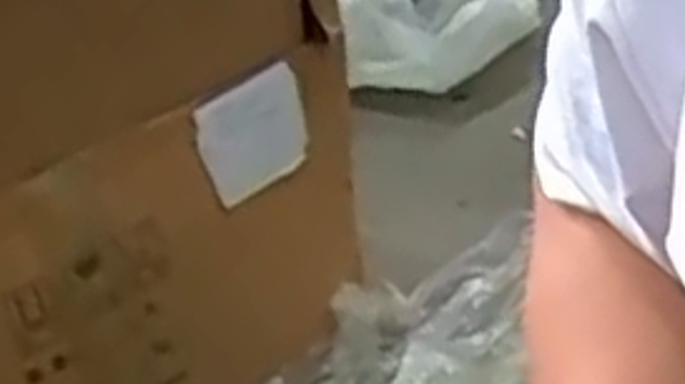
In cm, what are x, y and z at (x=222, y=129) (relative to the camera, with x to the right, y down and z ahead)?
(-9.0, -4.8, 115.8)

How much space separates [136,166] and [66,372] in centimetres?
15.4

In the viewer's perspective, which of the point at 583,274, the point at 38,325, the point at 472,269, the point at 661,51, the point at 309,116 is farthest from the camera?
the point at 472,269

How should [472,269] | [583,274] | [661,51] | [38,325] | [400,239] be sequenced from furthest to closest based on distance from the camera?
[400,239], [472,269], [38,325], [583,274], [661,51]

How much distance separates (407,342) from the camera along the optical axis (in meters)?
1.283

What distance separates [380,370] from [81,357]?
0.916 ft

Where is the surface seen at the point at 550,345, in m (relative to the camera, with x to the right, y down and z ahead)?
(0.054, 0.040, 0.386)

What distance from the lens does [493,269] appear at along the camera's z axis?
4.560ft

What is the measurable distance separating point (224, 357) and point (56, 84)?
290 mm

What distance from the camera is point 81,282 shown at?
108.9 cm

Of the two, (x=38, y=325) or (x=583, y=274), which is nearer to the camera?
(x=583, y=274)

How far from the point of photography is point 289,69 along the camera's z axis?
120.0 cm

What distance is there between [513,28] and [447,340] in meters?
0.608

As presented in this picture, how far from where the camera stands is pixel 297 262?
1247 millimetres

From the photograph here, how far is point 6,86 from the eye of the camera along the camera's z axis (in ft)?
3.234

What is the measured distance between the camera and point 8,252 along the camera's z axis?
105.1 cm

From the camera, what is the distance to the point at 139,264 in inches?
43.99

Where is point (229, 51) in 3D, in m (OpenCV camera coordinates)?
(-0.084, -0.105, 1.145)

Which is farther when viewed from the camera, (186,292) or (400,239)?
(400,239)

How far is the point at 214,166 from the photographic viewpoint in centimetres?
115.8

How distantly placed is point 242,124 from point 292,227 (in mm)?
110

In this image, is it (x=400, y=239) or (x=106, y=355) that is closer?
(x=106, y=355)

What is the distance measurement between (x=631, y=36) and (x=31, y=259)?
2.715ft
